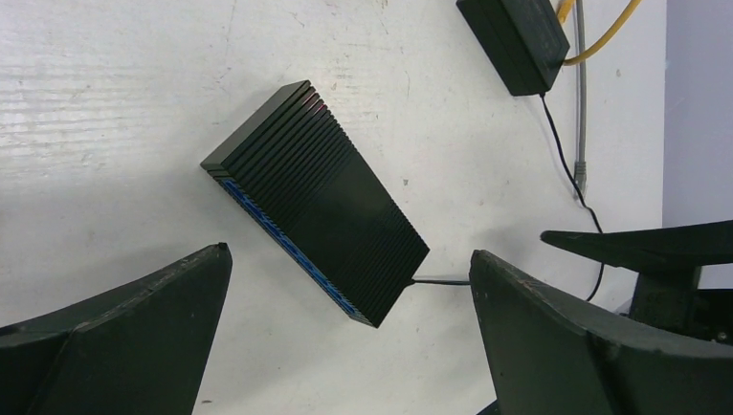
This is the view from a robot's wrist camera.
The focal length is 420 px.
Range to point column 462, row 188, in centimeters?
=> Point column 462, row 188 lies at roughly 34.3 cm from the camera.
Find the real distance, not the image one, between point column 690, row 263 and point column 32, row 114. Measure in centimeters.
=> The vector from point column 690, row 263 to point column 32, row 114 has a length of 35.1 cm.
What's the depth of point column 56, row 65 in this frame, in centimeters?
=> The camera sees point column 56, row 65 at a depth of 17.0 cm.
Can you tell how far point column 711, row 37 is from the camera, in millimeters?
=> The range from the camera to point column 711, row 37 is 614 mm.
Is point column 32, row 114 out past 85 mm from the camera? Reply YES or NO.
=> YES
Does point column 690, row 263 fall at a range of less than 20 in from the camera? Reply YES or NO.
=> YES
